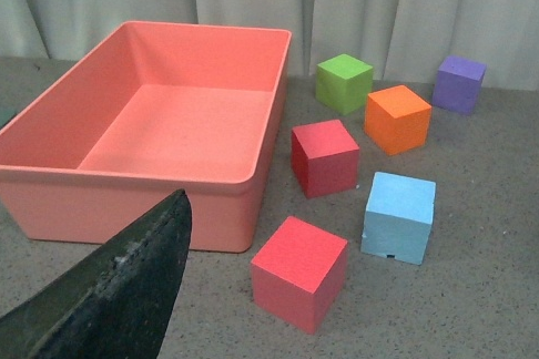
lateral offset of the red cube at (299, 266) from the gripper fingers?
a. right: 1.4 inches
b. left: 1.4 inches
b.
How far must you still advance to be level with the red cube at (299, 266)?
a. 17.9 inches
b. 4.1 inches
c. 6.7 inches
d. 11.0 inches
c.
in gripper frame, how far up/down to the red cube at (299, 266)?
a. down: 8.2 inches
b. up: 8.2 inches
a.
